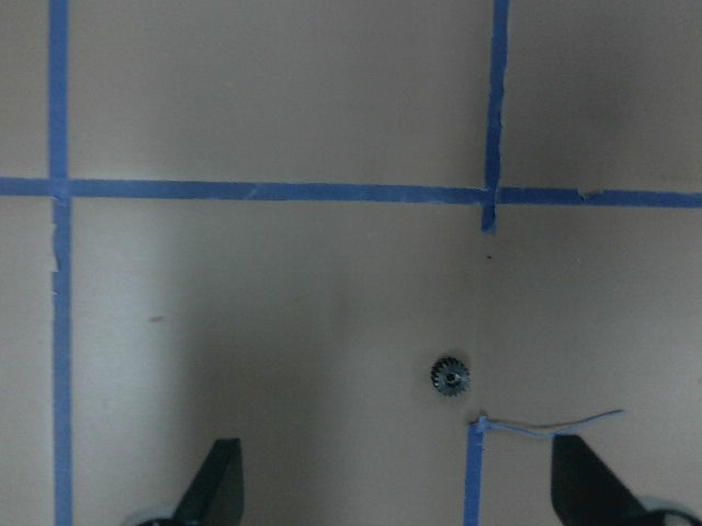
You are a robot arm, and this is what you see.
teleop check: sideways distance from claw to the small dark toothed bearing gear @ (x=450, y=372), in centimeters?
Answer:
4.3 centimeters right
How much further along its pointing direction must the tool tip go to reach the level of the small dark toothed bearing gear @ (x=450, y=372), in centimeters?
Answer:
around 13.9 centimeters
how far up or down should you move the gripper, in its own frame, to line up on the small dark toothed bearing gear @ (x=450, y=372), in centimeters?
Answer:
2.2 centimeters down
